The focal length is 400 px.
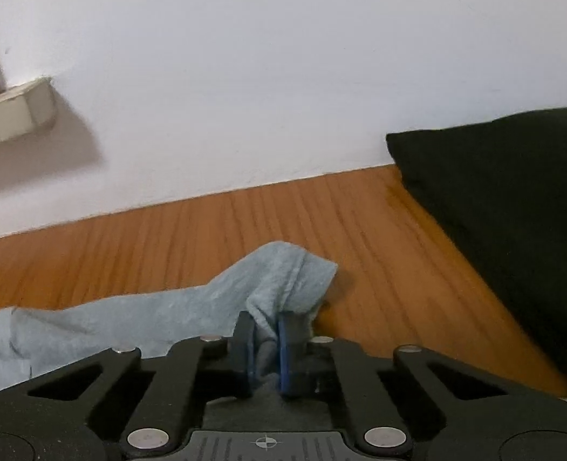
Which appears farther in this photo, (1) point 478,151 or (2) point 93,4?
(1) point 478,151

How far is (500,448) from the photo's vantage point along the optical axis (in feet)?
0.172

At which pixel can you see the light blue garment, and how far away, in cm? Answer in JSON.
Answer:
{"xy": [162, 318], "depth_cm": 16.6}

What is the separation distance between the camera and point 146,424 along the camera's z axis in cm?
6.0

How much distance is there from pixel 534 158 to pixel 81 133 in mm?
327

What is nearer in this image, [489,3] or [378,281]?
[378,281]

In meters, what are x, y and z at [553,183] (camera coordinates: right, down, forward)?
(0.180, -0.031, 0.225)

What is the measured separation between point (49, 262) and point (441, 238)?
26.0 centimetres

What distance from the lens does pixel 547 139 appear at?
26.5cm

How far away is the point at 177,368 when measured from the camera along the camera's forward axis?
80 mm

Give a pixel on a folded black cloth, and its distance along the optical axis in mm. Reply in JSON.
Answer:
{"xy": [556, 242], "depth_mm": 185}

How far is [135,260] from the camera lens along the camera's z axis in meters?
0.246

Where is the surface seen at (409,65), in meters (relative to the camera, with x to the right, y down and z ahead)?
(0.094, -0.122, 0.274)

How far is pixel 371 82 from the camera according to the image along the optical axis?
277 mm

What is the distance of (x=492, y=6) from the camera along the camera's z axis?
254mm

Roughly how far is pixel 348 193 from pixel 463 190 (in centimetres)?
8.1

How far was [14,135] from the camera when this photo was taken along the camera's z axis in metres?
0.214

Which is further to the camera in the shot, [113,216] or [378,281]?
[113,216]

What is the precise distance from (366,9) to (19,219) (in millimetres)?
313
